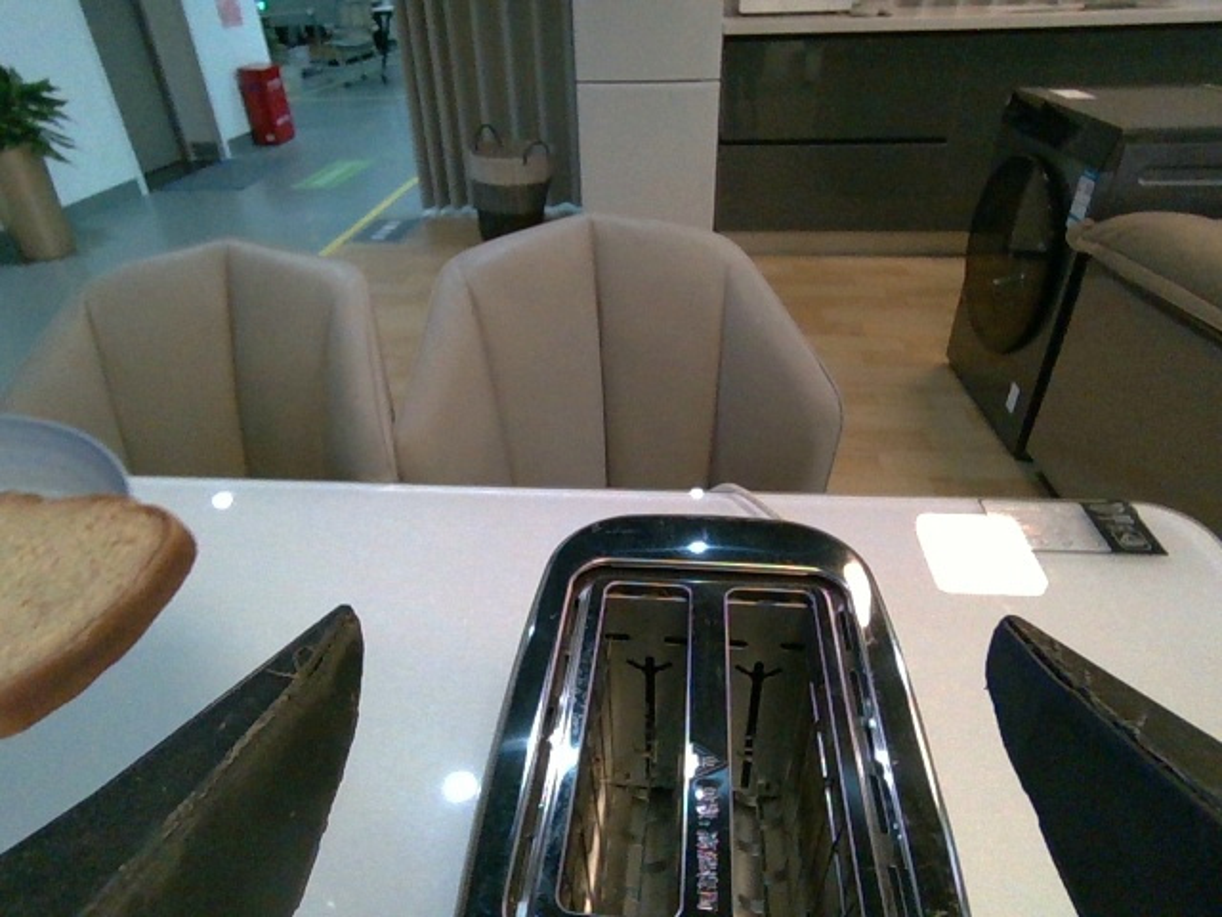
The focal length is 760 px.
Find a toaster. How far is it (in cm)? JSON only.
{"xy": [715, 726], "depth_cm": 27.5}
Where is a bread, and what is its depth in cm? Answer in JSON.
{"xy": [67, 583], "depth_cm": 23.7}
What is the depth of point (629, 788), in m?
0.382
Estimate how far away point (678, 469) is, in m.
0.936
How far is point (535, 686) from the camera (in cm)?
29.2
